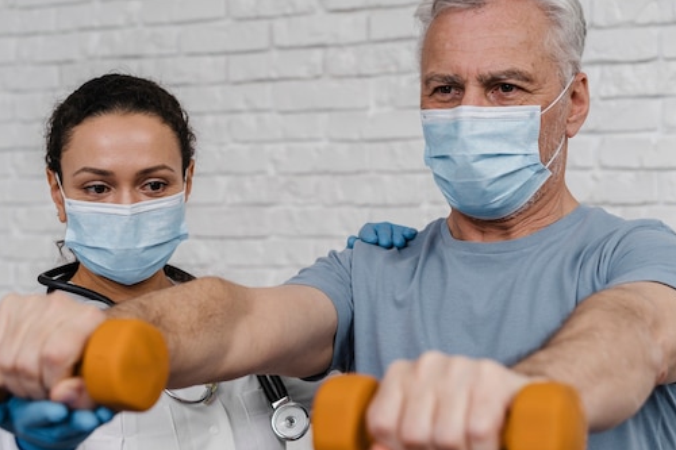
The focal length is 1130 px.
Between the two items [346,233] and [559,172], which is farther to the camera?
[346,233]

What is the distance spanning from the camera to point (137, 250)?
71.0 inches

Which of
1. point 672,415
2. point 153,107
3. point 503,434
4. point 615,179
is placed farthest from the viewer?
point 615,179

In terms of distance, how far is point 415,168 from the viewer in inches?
99.1

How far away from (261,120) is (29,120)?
686 mm

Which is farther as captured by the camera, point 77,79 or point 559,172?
point 77,79

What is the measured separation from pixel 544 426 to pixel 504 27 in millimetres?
847

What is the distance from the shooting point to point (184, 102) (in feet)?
9.01

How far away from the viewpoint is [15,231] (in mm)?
2942

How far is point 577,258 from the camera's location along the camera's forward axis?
1431mm

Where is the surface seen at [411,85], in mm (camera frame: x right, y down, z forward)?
(166, -314, 2538)

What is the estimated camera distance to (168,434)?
1708 millimetres

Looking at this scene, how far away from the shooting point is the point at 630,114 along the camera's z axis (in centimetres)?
234

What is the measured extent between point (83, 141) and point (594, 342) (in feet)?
3.55

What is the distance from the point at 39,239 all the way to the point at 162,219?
1.19 metres

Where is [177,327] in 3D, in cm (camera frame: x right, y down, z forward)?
(-17, 11, 119)

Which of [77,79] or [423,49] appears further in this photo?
[77,79]

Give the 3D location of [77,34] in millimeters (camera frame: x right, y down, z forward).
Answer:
(-672, -493, 2900)

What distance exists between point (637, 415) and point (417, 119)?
1259 millimetres

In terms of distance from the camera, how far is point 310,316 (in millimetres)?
1451

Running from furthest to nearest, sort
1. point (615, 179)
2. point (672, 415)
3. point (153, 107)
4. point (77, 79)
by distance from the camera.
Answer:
point (77, 79) > point (615, 179) > point (153, 107) > point (672, 415)

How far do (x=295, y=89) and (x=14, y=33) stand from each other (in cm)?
85

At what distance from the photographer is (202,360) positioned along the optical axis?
48.6 inches
